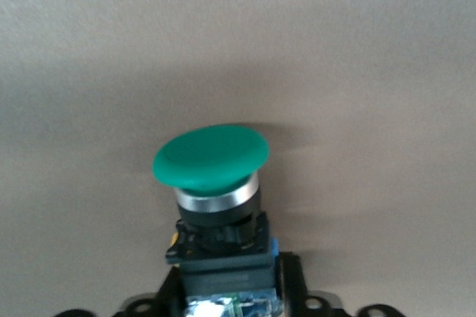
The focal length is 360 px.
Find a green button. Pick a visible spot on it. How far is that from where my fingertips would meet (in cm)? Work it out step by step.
Where the fingertips would meet: pixel (239, 276), depth ≈ 16.4 cm
Green button: pixel (208, 160), depth ≈ 11.3 cm
Ahead = object depth - fingertip depth = 11.3 - 16.4 = -5.1 cm
Right of the fingertips ≈ -0.6 cm
Down from the fingertips ≈ -5.6 cm
Distance = √(ahead² + right² + down²) = √((-5.1)² + (-0.6)² + (-5.6)²) = 7.6 cm
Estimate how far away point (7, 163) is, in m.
0.138
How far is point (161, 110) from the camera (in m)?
0.133
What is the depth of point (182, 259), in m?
0.120
